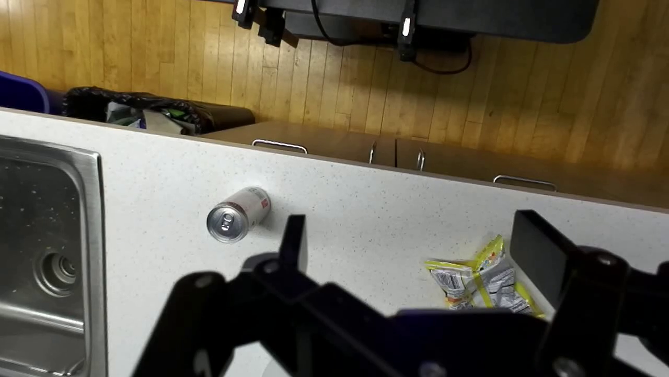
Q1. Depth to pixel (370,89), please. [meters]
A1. 1.37

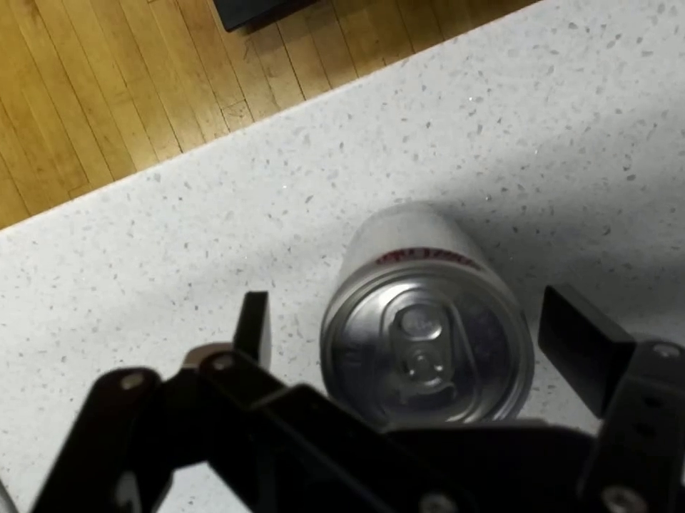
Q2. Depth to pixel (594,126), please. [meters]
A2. 0.22

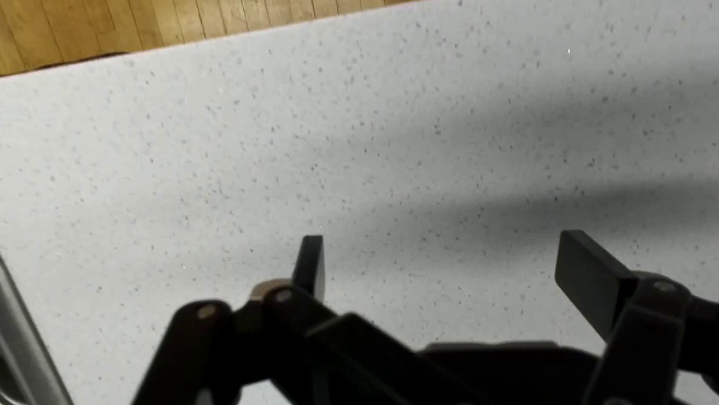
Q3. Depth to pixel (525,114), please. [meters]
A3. 0.27

